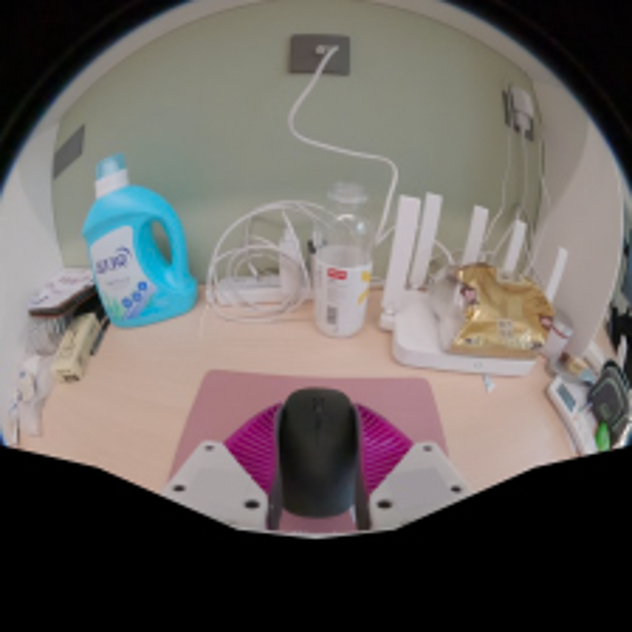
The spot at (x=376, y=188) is 17cm above the table.
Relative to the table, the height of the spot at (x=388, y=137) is 26cm.
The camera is 22cm above the table.
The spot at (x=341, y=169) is 20cm above the table.
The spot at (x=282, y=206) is 14cm above the table.
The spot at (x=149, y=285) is 7cm above the table.
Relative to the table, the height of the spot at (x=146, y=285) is 7cm.
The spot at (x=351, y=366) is 0cm above the table.
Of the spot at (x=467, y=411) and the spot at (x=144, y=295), the spot at (x=467, y=411) is lower.
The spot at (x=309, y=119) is 28cm above the table.
